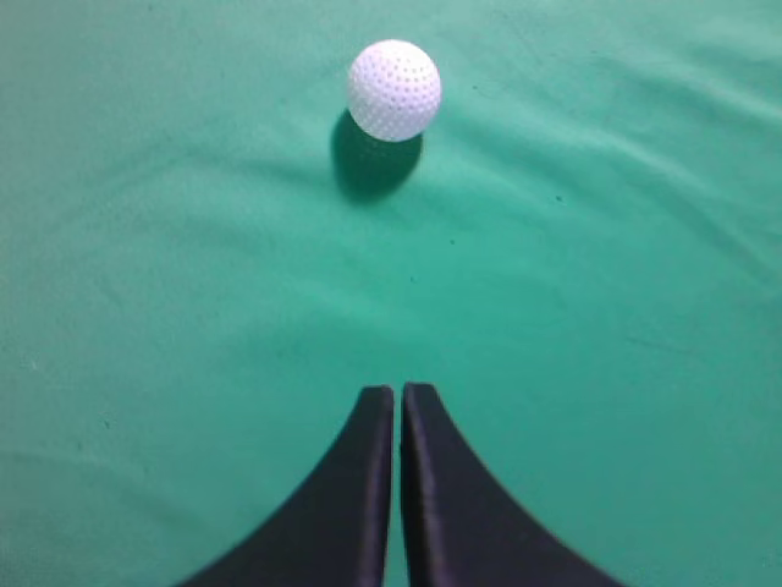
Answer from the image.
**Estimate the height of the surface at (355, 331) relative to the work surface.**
0.000 meters.

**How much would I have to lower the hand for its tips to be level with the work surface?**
0.134 meters.

